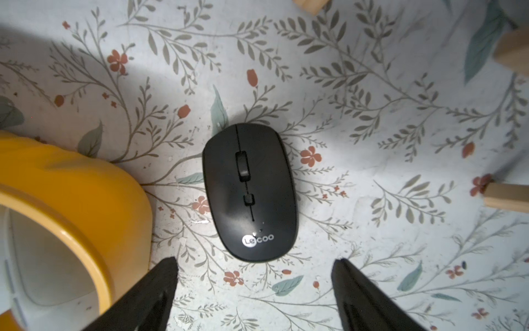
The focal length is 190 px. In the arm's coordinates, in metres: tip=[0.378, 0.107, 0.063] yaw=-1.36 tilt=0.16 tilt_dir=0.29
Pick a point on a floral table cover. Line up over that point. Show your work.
Floral table cover: pixel (386, 137)
Going straight down, the gripper lands at: (258, 226)
Offset right in the picture ≈ 0.090 m
Offset up in the picture ≈ 0.053 m
Picture right, in the arm's axes = (cos(yaw), sin(yaw)) = (cos(-1.36), sin(-1.36)) = (0.209, -0.978)
Picture up, in the arm's axes = (-sin(yaw), cos(yaw)) = (0.978, 0.209)
Move = offset right × picture right + offset up × picture up = 0.090 × (0.209, -0.978) + 0.053 × (0.978, 0.209) = (0.071, -0.077) m
New position = tip + move = (0.378, 0.107) + (0.071, -0.077) = (0.449, 0.030) m
Distance to move = √(0.071² + (-0.077)²) = 0.105 m
Already lined up (within 0.02 m)? 0.105 ≥ 0.02, so no
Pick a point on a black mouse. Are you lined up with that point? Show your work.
Black mouse: pixel (249, 192)
Going straight down, the gripper lands at: (258, 226)
Offset right in the picture ≈ -0.007 m
Offset up in the picture ≈ 0.021 m
Picture right, in the arm's axes = (cos(yaw), sin(yaw)) = (cos(-1.36), sin(-1.36)) = (0.209, -0.978)
Picture up, in the arm's axes = (-sin(yaw), cos(yaw)) = (0.978, 0.209)
Move = offset right × picture right + offset up × picture up = -0.007 × (0.209, -0.978) + 0.021 × (0.978, 0.209) = (0.019, 0.011) m
New position = tip + move = (0.378, 0.107) + (0.019, 0.011) = (0.397, 0.118) m
Distance to move = √(0.019² + 0.011²) = 0.022 m
Lined up (within 0.02 m)? 0.022 ≥ 0.02, so no
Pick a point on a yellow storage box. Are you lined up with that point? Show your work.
Yellow storage box: pixel (94, 198)
Going straight down, the gripper lands at: (258, 226)
Offset right in the picture ≈ -0.094 m
Offset up in the picture ≈ 0.026 m
Picture right, in the arm's axes = (cos(yaw), sin(yaw)) = (cos(-1.36), sin(-1.36)) = (0.209, -0.978)
Picture up, in the arm's axes = (-sin(yaw), cos(yaw)) = (0.978, 0.209)
Move = offset right × picture right + offset up × picture up = -0.094 × (0.209, -0.978) + 0.026 × (0.978, 0.209) = (0.006, 0.097) m
New position = tip + move = (0.378, 0.107) + (0.006, 0.097) = (0.384, 0.204) m
Distance to move = √(0.006² + 0.097²) = 0.097 m
Lined up (within 0.02 m)? 0.097 ≥ 0.02, so no
